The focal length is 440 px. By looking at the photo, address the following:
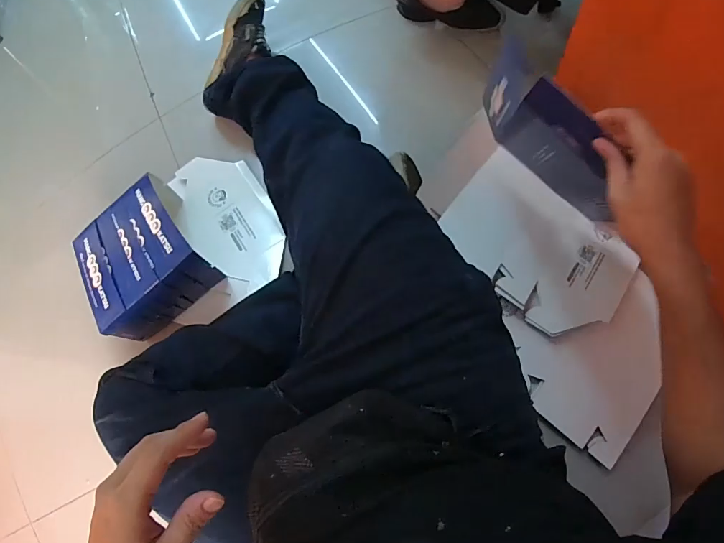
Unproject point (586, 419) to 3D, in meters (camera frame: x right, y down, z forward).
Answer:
(0.326, 0.204, 0.548)

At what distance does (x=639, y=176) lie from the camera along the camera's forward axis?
292 millimetres

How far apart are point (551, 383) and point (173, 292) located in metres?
0.56

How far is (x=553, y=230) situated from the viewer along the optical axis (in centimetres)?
63.8

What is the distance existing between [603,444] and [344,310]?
42.9 centimetres

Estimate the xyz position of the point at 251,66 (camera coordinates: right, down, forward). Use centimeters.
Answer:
(-18.7, -35.7, 68.4)

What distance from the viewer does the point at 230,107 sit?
67.3cm

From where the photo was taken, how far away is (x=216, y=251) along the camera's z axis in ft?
2.26

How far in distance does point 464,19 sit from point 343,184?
597mm

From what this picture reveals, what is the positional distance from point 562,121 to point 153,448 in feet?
1.39

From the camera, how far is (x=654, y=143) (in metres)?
0.28

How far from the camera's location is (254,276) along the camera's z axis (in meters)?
0.67

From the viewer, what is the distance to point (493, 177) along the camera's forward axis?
26.25 inches

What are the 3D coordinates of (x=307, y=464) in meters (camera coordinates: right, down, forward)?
(-0.047, 0.162, 0.346)

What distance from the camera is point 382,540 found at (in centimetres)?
27.1

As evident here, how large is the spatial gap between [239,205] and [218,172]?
3.10 inches

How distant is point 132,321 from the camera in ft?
1.85
